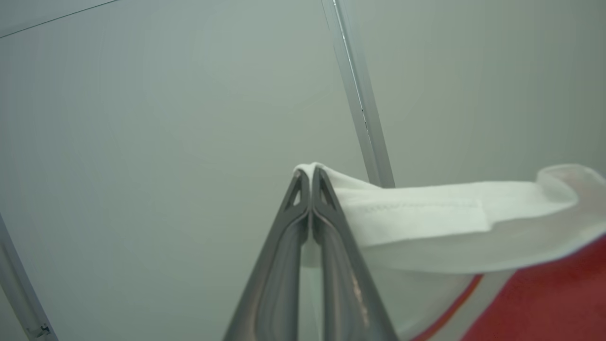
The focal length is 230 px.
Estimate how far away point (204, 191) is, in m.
0.56
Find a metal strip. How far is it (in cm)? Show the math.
Location: (339, 18)
Edge pixels: (347, 96), (372, 89)
Span in the image = sqrt((372 - 347)**2 + (96 - 89)**2) = 26 px
True span ~ 6.7 cm
Depth = focal length * true span / span in the image = 230 * 6.7 / 26 = 59.3 cm
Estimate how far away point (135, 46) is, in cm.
49.4
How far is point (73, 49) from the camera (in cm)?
47.7
